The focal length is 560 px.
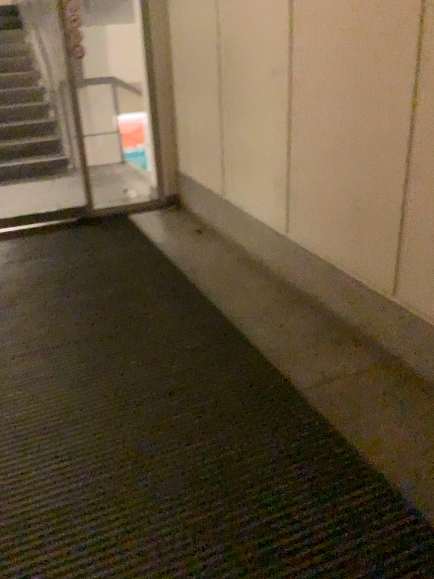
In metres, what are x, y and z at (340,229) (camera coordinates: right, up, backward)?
(0.59, 0.29, -2.68)

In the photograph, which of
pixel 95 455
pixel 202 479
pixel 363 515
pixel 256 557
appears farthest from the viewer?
pixel 95 455

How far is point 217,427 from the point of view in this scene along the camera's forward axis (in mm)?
2199

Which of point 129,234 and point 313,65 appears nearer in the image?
point 313,65

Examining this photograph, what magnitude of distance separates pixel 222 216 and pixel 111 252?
838mm

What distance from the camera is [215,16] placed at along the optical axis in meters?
3.45

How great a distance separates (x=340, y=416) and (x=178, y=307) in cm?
122

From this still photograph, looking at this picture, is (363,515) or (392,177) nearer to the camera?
(363,515)

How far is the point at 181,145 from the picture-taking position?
15.0ft

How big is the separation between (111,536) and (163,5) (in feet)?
13.0

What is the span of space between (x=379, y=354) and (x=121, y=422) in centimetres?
120

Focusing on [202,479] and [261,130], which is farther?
[261,130]

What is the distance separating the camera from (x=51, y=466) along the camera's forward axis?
2034 millimetres

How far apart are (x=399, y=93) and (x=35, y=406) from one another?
1934 mm

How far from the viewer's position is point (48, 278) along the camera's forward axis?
3.56 metres

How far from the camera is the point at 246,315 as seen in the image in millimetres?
3002

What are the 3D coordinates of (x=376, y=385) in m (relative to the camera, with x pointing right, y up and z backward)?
(0.68, -0.41, -2.38)

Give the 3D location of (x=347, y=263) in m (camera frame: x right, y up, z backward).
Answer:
(0.63, 0.13, -2.68)

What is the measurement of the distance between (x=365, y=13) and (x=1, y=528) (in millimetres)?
2280

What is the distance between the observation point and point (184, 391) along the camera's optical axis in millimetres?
2429

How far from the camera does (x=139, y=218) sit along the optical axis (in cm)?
455

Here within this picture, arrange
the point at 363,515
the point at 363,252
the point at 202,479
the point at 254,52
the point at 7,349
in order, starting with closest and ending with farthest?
the point at 363,515, the point at 202,479, the point at 363,252, the point at 7,349, the point at 254,52

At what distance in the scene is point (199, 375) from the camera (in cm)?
253
